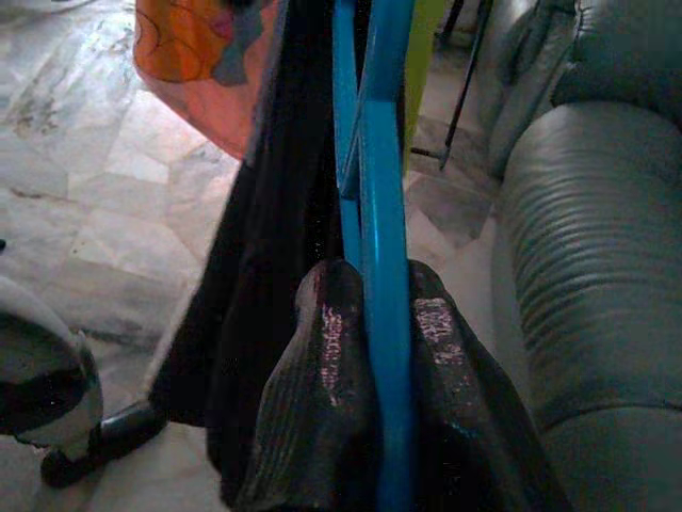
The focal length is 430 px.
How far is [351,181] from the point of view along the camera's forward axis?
0.370 feet

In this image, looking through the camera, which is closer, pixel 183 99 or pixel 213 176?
pixel 183 99

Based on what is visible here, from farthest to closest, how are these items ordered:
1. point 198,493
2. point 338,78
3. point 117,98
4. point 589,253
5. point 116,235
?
point 117,98
point 116,235
point 198,493
point 589,253
point 338,78

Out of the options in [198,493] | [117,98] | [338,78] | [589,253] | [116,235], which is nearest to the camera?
[338,78]

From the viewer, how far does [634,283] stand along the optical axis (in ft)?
1.534

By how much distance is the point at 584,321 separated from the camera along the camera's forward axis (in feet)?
1.525

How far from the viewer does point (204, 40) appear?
636 mm

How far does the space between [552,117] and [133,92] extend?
112.3 cm

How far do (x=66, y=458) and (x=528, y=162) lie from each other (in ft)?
2.761

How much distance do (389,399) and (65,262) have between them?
0.998 metres

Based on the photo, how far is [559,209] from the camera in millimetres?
576

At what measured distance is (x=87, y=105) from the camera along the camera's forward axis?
118.7cm

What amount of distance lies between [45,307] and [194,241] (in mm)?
540

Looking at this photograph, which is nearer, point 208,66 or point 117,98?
point 208,66

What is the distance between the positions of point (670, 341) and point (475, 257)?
1.879 feet

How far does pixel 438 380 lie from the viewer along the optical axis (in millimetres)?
60

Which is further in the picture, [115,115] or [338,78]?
[115,115]

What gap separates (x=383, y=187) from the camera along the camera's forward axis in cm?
7.6

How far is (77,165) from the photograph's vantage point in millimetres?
1041

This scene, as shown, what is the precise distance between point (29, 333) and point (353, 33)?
39.2cm

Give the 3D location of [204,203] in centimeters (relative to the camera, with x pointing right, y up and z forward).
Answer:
(-32.3, 11.1, 101.3)

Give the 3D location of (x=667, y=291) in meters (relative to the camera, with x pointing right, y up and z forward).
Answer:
(0.357, -0.046, 0.462)

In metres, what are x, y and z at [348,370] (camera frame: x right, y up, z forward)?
(0.001, -0.017, 0.060)
